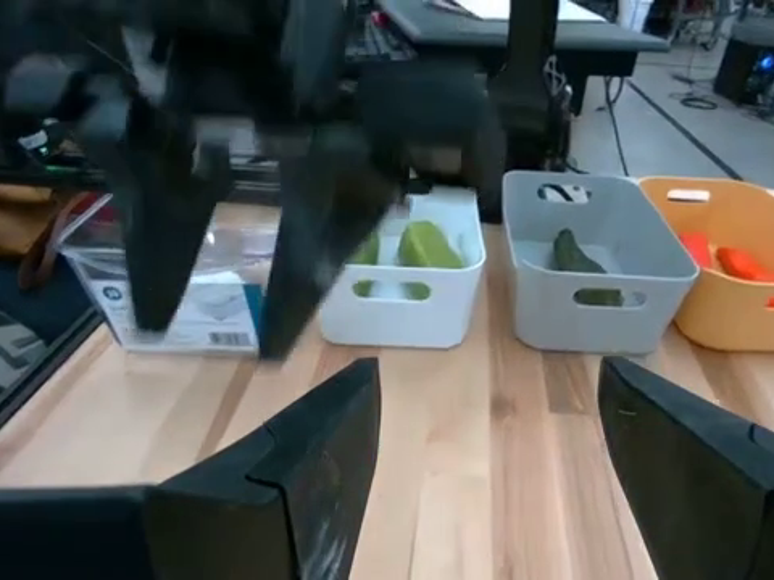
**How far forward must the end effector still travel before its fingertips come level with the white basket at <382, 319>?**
10.9 inches

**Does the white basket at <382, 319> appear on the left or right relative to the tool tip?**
left

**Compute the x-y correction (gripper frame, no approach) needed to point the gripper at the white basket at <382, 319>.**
2.3 inches to the left and 4.2 inches down

